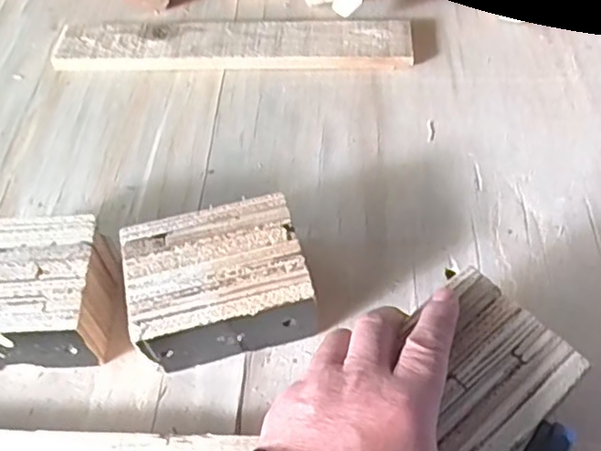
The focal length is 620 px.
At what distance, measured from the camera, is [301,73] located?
630 mm

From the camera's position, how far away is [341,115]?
58.9cm

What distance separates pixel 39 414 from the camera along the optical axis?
0.433 metres

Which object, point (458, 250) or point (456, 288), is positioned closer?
point (456, 288)

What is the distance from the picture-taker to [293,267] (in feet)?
1.366

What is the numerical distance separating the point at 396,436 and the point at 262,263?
0.540ft

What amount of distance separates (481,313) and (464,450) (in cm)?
8.2

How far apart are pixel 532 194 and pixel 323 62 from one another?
24.4 centimetres

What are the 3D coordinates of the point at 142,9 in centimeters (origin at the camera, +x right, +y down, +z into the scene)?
(-18.2, -25.0, 72.2)

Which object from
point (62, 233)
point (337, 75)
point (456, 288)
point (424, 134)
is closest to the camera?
point (456, 288)

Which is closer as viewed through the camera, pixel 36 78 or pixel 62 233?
pixel 62 233

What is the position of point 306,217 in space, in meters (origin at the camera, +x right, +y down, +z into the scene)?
(0.005, -0.006, 0.515)

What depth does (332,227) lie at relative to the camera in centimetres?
50.9

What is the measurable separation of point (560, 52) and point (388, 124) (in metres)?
0.200

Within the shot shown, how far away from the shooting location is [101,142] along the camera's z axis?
59.4 cm

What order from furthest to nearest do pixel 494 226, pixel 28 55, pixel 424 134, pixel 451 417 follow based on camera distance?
pixel 28 55 → pixel 424 134 → pixel 494 226 → pixel 451 417

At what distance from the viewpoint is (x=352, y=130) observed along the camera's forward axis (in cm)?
57.4

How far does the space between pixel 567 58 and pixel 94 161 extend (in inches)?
18.42

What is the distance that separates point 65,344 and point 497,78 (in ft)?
1.487

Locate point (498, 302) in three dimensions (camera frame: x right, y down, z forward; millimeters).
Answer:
(119, 46, 374)

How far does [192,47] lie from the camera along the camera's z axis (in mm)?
645

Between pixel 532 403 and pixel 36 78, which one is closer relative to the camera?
pixel 532 403

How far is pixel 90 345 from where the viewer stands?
429mm
